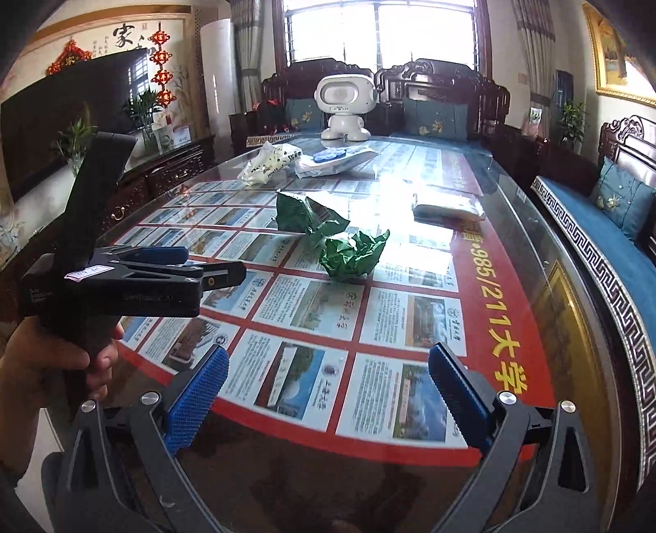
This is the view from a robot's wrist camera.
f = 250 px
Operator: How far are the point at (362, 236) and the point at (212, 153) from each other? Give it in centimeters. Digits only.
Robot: 199.2
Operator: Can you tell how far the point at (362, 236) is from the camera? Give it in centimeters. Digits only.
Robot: 28.1
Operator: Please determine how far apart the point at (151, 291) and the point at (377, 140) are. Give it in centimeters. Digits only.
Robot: 103.9
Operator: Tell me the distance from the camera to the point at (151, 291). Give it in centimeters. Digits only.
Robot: 10.4
